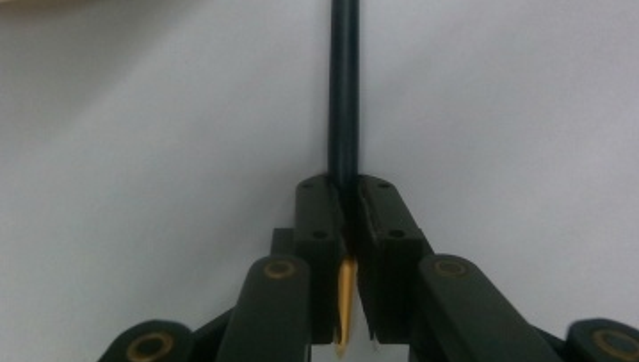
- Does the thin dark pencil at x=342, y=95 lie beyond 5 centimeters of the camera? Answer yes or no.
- yes
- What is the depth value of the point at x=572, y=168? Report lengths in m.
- 0.116 meters
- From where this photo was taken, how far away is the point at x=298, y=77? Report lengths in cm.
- 10.1 centimeters
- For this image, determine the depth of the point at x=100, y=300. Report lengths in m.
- 0.102 meters
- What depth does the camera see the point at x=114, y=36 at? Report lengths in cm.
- 9.3 centimeters
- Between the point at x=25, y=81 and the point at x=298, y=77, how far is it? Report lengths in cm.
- 6.8 centimeters
